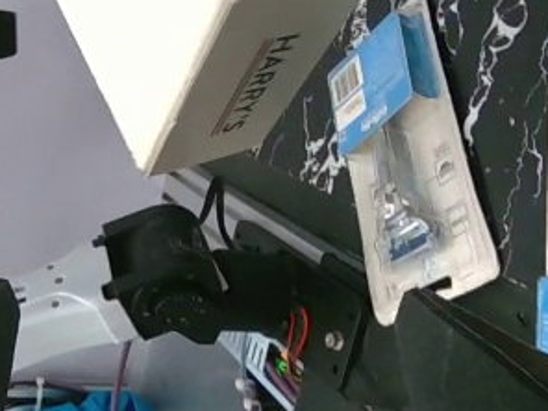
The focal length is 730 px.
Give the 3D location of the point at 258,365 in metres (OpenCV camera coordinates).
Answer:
(-0.014, 0.134, 0.608)

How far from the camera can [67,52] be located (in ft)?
2.44

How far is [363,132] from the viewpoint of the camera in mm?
491

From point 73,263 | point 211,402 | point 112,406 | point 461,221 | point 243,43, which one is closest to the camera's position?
point 243,43

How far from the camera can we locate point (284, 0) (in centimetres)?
12.3

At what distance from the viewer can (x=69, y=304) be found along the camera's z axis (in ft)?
1.57

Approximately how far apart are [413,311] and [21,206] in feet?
2.30

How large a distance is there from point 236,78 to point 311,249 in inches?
16.93

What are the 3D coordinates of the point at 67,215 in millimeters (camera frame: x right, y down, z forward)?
(-232, 11, 798)

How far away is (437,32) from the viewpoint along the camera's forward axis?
47.3 centimetres

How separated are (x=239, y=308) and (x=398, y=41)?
213 millimetres

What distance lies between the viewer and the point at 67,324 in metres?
0.48

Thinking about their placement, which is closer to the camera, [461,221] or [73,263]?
[461,221]

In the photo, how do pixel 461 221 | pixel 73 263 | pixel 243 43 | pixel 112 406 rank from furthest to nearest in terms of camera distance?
1. pixel 112 406
2. pixel 73 263
3. pixel 461 221
4. pixel 243 43

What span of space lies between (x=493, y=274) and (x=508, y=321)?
2.6cm

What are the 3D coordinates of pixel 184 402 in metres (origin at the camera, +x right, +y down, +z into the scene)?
(-0.092, 0.199, 0.726)

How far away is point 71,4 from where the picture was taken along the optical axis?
16.2cm

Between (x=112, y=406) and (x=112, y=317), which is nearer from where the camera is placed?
(x=112, y=317)

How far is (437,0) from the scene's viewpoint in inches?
18.76

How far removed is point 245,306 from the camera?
526 millimetres

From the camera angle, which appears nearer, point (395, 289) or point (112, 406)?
point (395, 289)

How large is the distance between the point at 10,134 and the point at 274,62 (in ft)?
2.19

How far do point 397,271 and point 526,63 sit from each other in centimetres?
14.7
